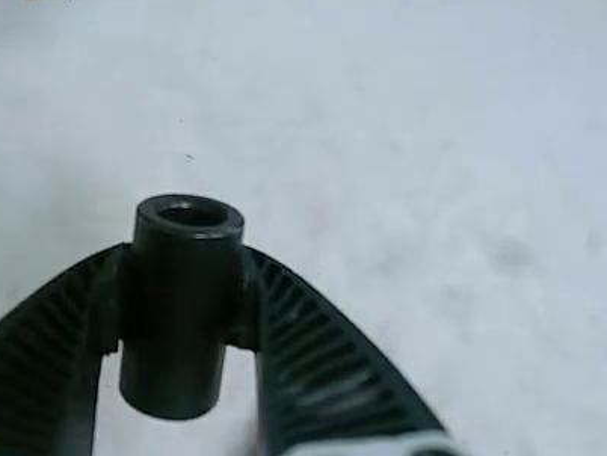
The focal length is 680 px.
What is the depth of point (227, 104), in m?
0.258
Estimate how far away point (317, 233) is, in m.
0.234
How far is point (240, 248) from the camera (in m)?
0.126
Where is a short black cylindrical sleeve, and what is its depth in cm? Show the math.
Pixel: (183, 307)
Edges: (168, 418), (193, 195)
Size in pixels = √((193 - 168)² + (418 - 195)²) = 224 px
Actual size ≈ 4.2 cm
Depth = focal length · actual size / size in pixels = 680 · 4.2 / 224 = 12.8 cm
